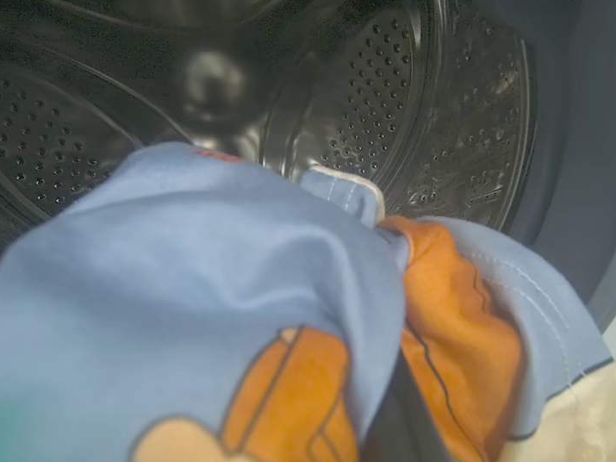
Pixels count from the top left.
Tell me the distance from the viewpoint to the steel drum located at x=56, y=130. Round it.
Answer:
roughly 44 cm
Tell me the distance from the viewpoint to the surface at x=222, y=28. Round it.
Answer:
roughly 41 cm
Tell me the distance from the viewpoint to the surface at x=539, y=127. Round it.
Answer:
roughly 22 cm
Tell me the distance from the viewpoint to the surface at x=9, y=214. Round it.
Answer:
roughly 45 cm
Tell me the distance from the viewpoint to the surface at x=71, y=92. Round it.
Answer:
roughly 42 cm
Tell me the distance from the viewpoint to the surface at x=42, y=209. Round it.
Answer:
roughly 47 cm
